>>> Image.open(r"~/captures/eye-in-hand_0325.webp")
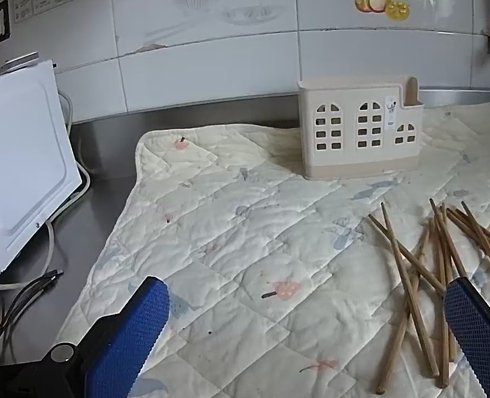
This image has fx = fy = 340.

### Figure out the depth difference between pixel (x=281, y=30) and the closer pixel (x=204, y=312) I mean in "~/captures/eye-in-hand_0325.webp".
My estimate is 0.213 meters.

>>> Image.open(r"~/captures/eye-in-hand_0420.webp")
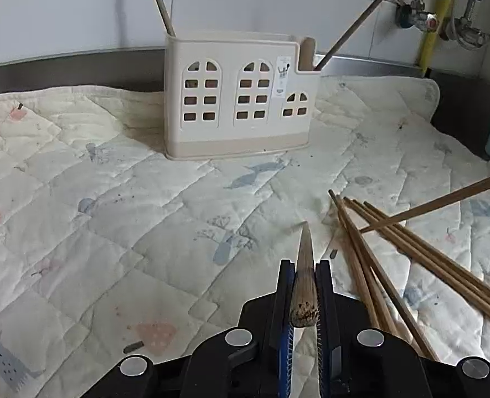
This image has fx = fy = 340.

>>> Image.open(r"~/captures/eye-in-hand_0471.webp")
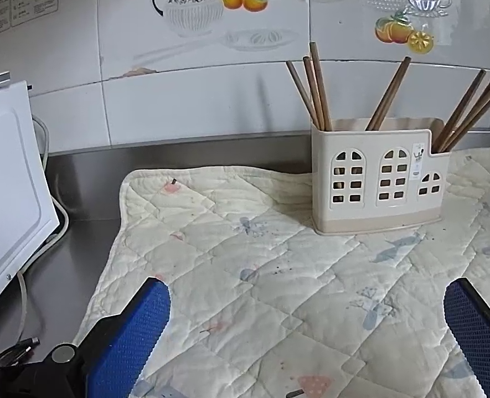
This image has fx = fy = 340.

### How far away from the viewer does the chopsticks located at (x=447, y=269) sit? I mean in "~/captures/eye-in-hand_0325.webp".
Maybe 0.291 meters.

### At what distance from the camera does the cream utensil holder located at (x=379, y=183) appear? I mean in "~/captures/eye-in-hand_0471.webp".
Maybe 0.410 meters.

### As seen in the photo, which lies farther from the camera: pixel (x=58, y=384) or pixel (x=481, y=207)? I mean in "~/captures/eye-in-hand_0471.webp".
Pixel (x=481, y=207) is further away.

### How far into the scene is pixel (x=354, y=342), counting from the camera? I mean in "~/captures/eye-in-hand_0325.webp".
Estimated at 0.253 meters.

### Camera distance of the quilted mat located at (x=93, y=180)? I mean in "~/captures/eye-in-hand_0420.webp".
The depth is 0.348 meters.

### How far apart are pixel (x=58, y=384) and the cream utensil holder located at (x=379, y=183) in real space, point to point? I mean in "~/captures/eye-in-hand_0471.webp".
Close to 0.414 meters.

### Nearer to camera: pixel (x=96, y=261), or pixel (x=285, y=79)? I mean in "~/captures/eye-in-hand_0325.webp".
The nearer one is pixel (x=96, y=261).

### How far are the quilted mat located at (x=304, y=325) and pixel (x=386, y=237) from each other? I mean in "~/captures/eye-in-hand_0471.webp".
It's about 0.188 meters.

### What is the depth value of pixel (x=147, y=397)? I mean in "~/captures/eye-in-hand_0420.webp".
0.058 meters from the camera.

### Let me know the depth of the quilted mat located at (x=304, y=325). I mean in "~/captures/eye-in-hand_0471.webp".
Looks like 0.307 meters.

